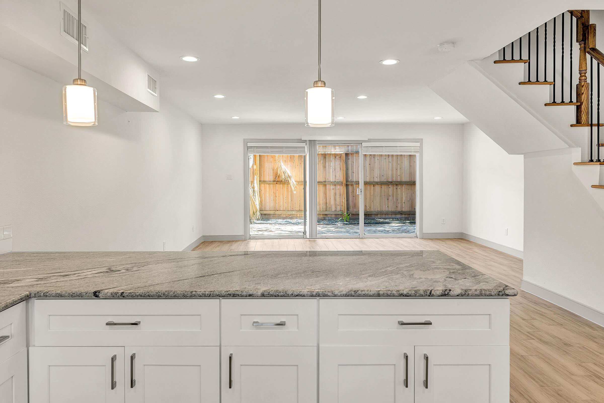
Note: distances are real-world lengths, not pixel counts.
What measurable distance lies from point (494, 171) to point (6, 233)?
6.80 meters

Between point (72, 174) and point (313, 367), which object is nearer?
point (313, 367)

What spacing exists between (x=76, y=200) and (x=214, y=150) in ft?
15.7

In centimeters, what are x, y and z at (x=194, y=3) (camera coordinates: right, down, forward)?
(-69, -128, 250)

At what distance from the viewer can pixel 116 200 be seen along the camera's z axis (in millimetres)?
3926

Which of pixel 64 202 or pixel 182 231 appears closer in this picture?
pixel 64 202

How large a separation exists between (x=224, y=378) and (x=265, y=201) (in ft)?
22.2

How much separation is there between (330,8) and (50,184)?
2.36 metres

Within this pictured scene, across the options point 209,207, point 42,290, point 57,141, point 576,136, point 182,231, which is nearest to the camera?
point 42,290

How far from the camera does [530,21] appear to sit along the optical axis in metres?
2.75

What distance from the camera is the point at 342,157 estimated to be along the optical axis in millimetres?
8148

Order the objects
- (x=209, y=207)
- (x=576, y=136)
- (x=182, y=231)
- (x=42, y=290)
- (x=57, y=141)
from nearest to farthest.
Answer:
(x=42, y=290) < (x=57, y=141) < (x=576, y=136) < (x=182, y=231) < (x=209, y=207)

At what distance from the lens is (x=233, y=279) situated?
5.42ft

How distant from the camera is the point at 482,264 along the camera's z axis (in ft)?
18.3

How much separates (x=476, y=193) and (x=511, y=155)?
1.74 m

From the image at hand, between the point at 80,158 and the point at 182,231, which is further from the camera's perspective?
the point at 182,231

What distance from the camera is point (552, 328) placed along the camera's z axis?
129 inches

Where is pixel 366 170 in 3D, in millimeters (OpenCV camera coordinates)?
(1363, -661, 8180)

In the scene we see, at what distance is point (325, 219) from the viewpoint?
8.27m

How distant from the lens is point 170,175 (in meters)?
5.74

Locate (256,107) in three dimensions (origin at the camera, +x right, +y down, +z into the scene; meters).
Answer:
(-0.72, -1.47, 6.08)

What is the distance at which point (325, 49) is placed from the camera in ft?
11.1

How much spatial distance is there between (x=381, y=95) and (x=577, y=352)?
3693 mm
